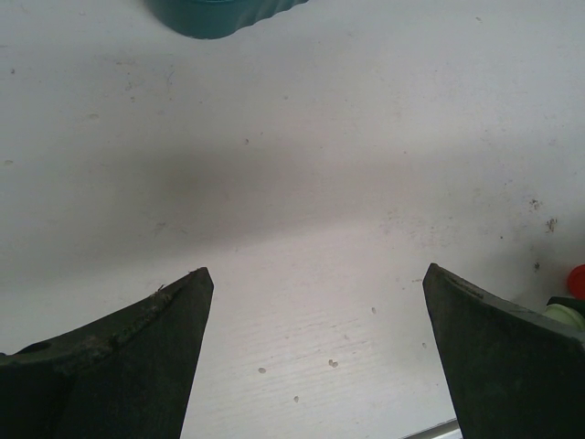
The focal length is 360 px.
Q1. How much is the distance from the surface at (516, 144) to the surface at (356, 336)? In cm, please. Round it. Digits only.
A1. 22

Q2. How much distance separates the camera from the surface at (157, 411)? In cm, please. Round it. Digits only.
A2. 9

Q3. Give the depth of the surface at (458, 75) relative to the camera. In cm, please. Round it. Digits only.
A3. 31

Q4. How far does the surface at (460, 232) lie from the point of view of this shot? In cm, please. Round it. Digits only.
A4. 30

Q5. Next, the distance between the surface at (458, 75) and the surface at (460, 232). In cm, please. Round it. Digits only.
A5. 14

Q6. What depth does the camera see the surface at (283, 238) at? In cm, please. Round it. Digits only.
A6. 26

